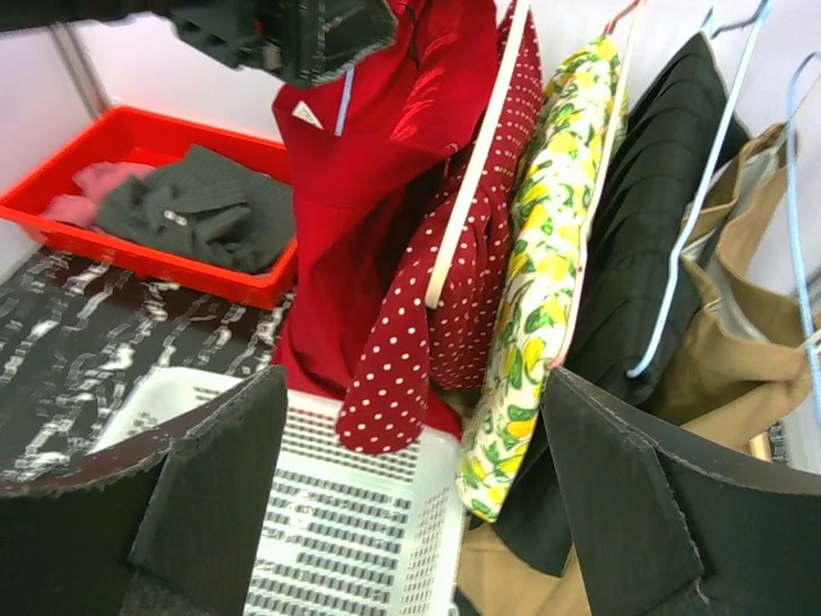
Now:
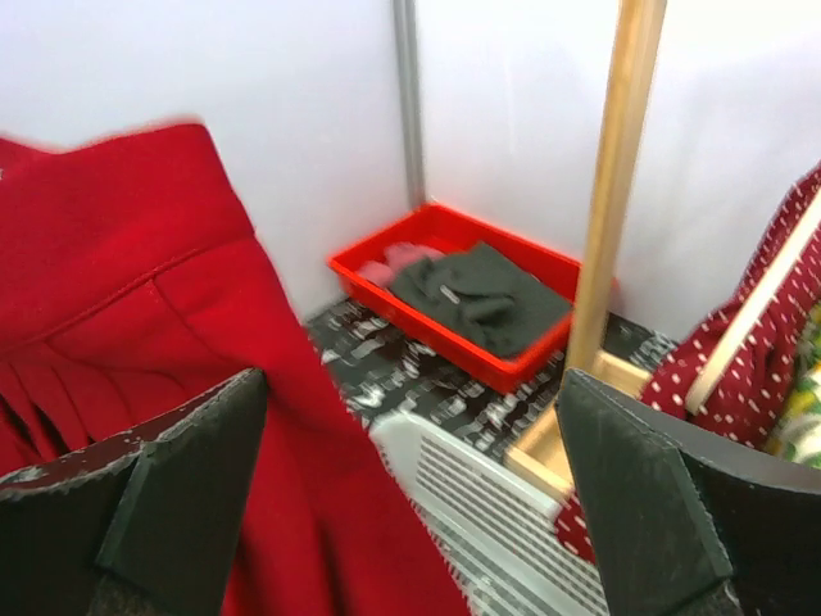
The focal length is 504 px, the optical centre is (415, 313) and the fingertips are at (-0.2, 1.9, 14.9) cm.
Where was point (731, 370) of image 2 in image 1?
[457, 258]
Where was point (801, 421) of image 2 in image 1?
[521, 280]
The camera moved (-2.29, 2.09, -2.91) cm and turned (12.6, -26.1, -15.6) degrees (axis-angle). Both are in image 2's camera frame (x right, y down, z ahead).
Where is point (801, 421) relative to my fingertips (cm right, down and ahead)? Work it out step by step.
Same point in image 1: (521, 280)
Lens distortion: small
Without the rotation = (521, 280) rotated by (-12.6, 26.1, 15.6) degrees = (801, 473)
Parallax in y = 473 − 421 = 52 px
Pixels from centre = 473 − 313 = 160 px
Depth = (focal length × move down − pixels from centre × move ahead) / parallax = (504 × 2.09 − 160 × (-2.91)) / 52 = (1053.36 − (-465.6)) / 52 = 1518.96 / 52 = 29.2 cm
Right of the camera ≈ 22.7 cm
Down from the camera ≈ 6.3 cm
From the fingertips = (right, down, depth) − fingertips = (22.7, 6.3, 29.2) − (-0.2, 1.9, 14.9) = (22.9, 4.4, 14.3) cm
Between the fingers? no
